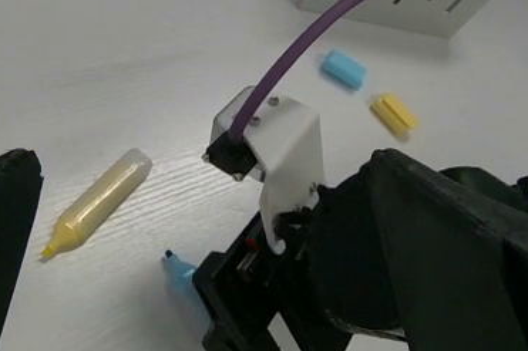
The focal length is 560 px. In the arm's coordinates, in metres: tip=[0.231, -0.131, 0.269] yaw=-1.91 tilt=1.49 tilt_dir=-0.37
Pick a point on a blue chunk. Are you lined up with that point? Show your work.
Blue chunk: at (339, 66)
Spot straight below the gripper: (99, 345)
Gap right in the picture ≈ 0.196 m
Gap up in the picture ≈ 0.255 m
Picture right, in the arm's axes = (cos(yaw), sin(yaw)) = (cos(-1.91), sin(-1.91)) = (-0.333, -0.943)
Picture up, in the arm's axes = (-sin(yaw), cos(yaw)) = (0.943, -0.333)
Move = gap right * picture right + gap up * picture up = 0.196 * (-0.333, -0.943) + 0.255 * (0.943, -0.333) = (0.175, -0.270) m
Goal = tip + move = (0.231, -0.131) + (0.175, -0.270) = (0.406, -0.401) m
Distance to move = sqrt(0.175^2 + (-0.270)^2) = 0.322 m
Lined up (within 0.02 m)? 0.322 >= 0.02, so no
